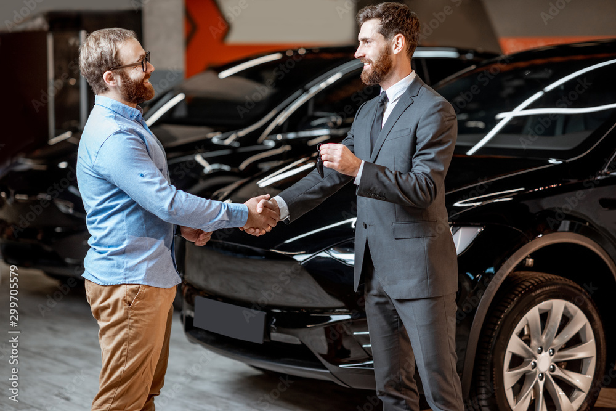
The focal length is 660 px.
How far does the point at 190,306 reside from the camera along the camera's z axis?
9.21 ft

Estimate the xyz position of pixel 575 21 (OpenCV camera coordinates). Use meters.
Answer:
(3.05, -2.09, 7.56)

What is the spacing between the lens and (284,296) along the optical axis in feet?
8.13

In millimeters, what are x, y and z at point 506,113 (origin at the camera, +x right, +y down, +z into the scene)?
(977, -454, 3260)

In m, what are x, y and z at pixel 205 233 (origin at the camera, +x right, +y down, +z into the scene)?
(-0.35, 0.10, 2.28)

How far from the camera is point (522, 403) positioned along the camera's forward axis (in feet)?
8.09

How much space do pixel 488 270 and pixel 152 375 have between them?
1.19 m

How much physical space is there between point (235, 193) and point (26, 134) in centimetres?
561

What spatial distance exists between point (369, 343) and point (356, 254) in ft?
1.15

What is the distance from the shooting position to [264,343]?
251 cm

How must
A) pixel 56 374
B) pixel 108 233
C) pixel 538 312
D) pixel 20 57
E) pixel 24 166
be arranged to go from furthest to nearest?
pixel 20 57 > pixel 24 166 > pixel 56 374 > pixel 538 312 > pixel 108 233

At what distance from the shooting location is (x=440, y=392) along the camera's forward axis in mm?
2025

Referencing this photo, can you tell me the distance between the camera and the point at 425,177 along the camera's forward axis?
1865 millimetres

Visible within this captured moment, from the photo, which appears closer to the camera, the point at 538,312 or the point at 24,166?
the point at 538,312

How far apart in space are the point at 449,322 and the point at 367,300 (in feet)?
0.92

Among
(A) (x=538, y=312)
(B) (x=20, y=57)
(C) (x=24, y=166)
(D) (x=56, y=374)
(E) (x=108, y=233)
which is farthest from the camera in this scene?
(B) (x=20, y=57)

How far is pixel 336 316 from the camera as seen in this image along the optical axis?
2.36m

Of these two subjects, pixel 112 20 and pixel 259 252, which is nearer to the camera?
pixel 259 252

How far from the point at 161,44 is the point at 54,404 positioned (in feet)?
18.8

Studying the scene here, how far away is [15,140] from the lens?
7.62 m

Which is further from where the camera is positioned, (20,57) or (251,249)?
(20,57)

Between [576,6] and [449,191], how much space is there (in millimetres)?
6081

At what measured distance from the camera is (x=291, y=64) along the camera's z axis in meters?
4.91
